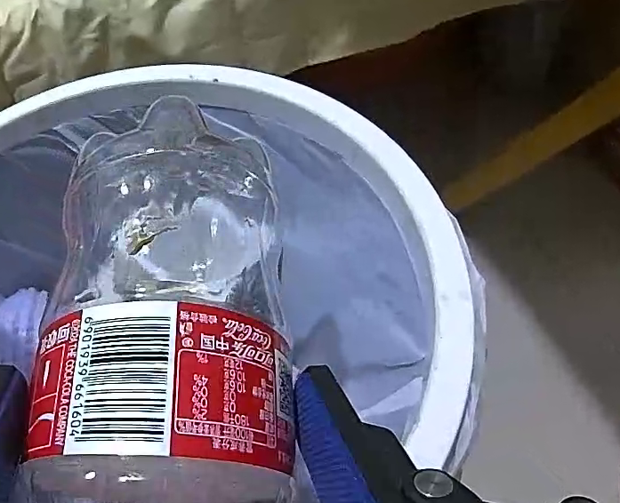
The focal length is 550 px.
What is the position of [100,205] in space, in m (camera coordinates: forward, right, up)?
(0.122, -0.049, 0.011)

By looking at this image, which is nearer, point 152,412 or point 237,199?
point 152,412

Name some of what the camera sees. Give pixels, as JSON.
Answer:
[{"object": "clear plastic cola bottle", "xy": [169, 276]}]

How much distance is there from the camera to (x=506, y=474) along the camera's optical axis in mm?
601

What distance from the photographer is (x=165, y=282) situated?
0.109m

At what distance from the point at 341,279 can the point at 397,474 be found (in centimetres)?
14.0

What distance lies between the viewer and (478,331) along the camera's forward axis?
0.151m

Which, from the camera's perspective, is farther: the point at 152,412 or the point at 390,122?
the point at 390,122

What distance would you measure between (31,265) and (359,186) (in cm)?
17.2

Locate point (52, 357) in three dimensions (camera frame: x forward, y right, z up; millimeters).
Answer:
(98, -50, -22)

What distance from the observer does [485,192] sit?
2.326 ft

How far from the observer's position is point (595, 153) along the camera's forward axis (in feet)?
3.013

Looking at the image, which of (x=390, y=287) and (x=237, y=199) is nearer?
(x=237, y=199)

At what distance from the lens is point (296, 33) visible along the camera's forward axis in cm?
62.5

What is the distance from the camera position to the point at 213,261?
11.6cm

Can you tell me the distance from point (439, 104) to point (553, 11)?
0.281m

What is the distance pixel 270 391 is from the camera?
0.107 m

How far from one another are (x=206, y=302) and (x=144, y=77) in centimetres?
16.3
